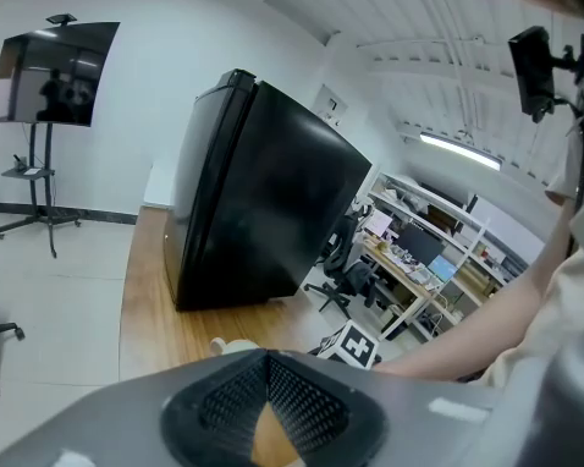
How far into the scene is the spot at pixel [422, 323], counting from the camera? Use metres. Answer in a sentence.
The range from the camera to the spot at pixel [422, 323] is 2.44 m.
I want to know how far the spot at pixel [290, 165] is from the camera. Use metres. Answer in a sentence.
As far as I can tell, the spot at pixel [290, 165] is 0.33 m from the camera.
I want to know how far the spot at pixel [405, 214] is from the spot at pixel [290, 165]. Use metres. Answer in a sentence.
A straight line from the spot at pixel [405, 214] to the spot at pixel [290, 165] would be 3.70 m long.
How far into the scene is the spot at pixel [405, 214], counting from the camera? Use metres. Answer in a sentence.
The spot at pixel [405, 214] appears at a camera distance of 3.34 m.
How far off is the spot at pixel [193, 345] from whoever took this picture? Use metres. Answer in a sentence.
The photo places the spot at pixel [193, 345] at a depth of 0.30 m.
Of the two, the spot at pixel [405, 218] and the spot at pixel [152, 358], which one is farther back? Answer in a sentence.
In terms of distance to the camera, between the spot at pixel [405, 218] and the spot at pixel [152, 358] the larger belongs to the spot at pixel [405, 218].
